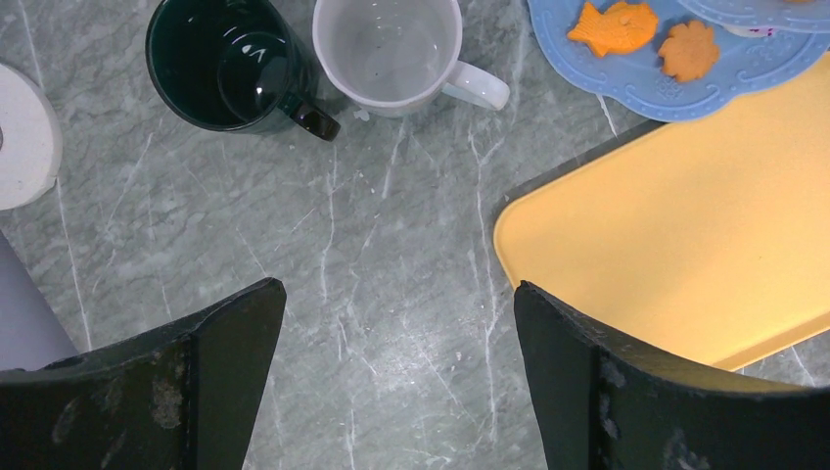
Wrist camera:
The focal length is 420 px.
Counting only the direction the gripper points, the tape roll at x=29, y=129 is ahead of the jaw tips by 19 cm.
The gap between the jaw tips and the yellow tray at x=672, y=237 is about 31 cm.
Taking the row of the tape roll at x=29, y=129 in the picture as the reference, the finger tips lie below it.
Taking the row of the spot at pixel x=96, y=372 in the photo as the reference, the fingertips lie above it.
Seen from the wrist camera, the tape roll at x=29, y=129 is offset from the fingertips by 30 cm left.
